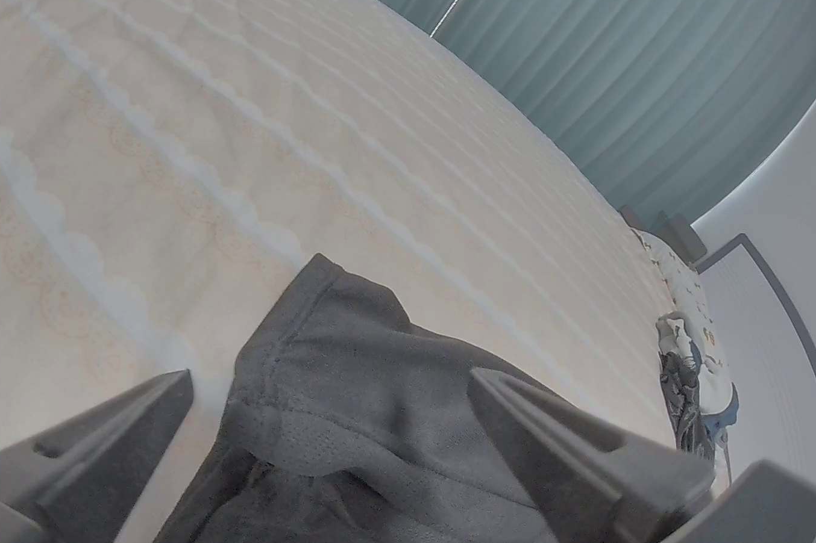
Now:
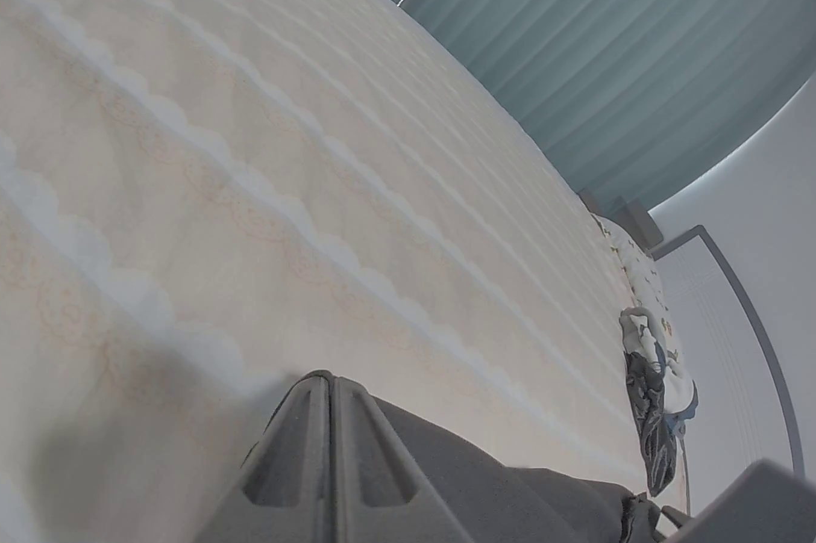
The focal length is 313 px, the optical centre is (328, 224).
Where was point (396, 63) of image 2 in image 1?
[423, 84]
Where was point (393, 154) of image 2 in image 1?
[415, 149]
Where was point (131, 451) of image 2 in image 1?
[224, 284]
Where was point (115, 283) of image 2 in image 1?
[222, 194]
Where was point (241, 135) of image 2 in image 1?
[300, 125]
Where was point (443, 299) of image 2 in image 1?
[453, 250]
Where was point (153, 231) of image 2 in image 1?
[246, 171]
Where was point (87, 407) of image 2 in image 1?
[199, 255]
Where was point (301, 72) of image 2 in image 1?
[341, 88]
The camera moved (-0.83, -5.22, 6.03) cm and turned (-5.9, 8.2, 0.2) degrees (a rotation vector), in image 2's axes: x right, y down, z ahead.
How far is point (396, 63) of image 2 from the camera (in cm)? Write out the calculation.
Same point in image 1: (423, 84)
Lens distortion: too large to triangulate
Depth ≈ 41.8 cm
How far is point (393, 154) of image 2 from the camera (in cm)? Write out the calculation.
Same point in image 1: (415, 149)
Lens distortion: small
Corrected for the turn = (415, 149) rotated by (5.9, -8.2, -0.2) degrees = (370, 116)
Parallax in y = 116 - 154 = -38 px
Pixels from centre = 116 - 224 = -108 px
Depth = (focal length · move down - pixels from centre · move ahead) / parallax = (313 · (-5.22) - (-108) · 6.03) / (-38) = (-1633.86 - (-651.24)) / (-38) = -982.62 / (-38) = 25.9 cm
